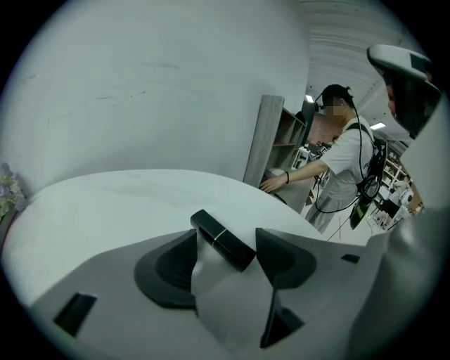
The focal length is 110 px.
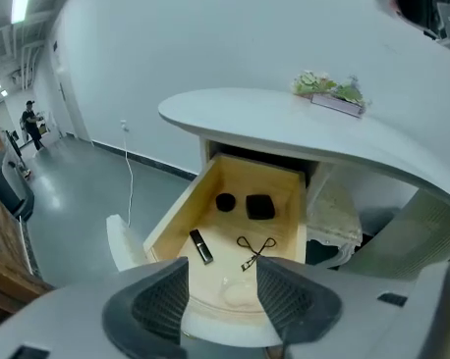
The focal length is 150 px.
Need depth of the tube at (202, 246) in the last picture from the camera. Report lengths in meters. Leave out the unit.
0.285

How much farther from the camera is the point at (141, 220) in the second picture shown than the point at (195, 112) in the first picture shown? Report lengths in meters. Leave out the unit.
0.625

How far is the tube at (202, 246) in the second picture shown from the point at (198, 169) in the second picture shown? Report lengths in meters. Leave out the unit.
0.893

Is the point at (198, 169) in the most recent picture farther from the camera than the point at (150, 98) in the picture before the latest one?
yep

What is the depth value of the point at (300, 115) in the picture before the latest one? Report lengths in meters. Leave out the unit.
0.862

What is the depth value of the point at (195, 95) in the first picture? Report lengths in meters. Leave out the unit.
0.293

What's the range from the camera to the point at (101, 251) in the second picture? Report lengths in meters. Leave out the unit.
0.749

